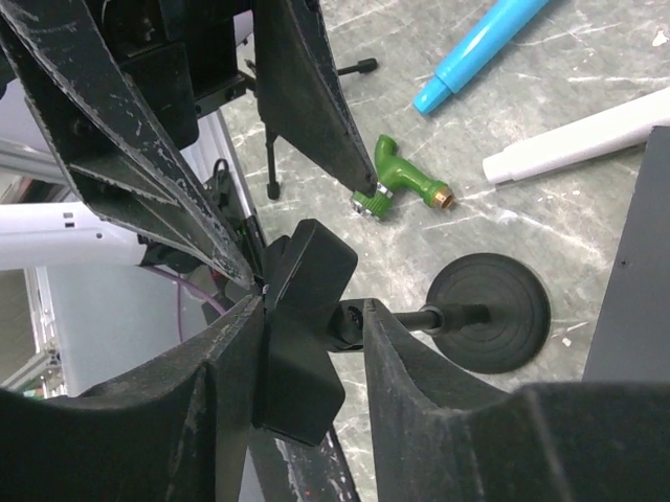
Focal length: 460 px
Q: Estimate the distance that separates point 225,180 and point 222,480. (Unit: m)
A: Close to 0.550 metres.
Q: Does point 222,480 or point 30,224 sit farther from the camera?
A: It's point 30,224.
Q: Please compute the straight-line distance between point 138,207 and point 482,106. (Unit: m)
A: My estimate is 0.366 metres.
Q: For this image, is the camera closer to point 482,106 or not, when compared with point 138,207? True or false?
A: false
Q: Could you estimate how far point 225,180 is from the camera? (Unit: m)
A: It's roughly 0.610 metres from the lens.
